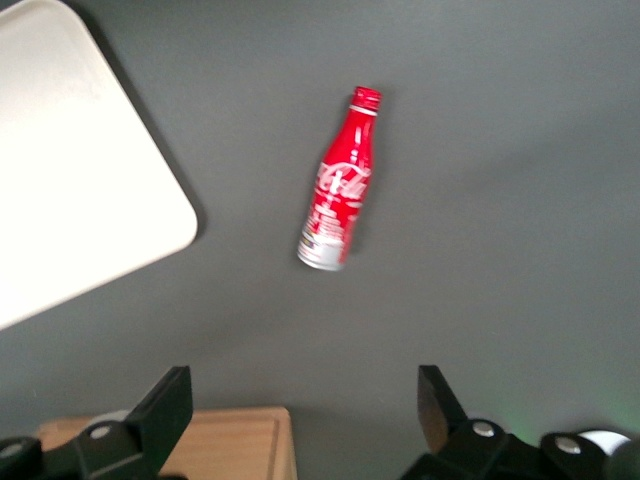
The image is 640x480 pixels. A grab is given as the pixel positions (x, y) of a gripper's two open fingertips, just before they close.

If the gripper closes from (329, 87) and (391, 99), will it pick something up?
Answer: No

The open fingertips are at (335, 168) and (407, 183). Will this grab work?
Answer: No

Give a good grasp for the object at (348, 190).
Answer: [[307, 171], [373, 187]]

